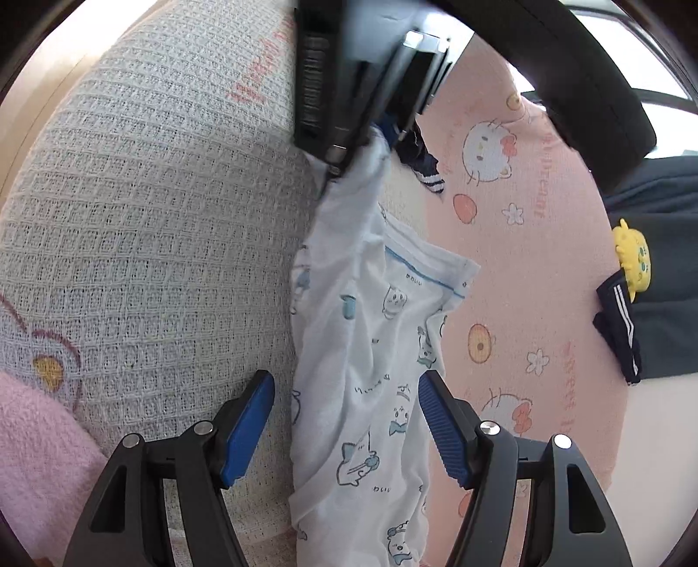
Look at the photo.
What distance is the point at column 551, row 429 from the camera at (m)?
0.389 meters
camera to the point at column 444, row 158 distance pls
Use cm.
50.8 centimeters
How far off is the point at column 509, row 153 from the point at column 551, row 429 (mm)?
610 millimeters
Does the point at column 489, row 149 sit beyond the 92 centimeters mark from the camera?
No
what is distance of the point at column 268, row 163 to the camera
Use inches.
6.1 inches
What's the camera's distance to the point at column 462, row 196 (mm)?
507 millimeters
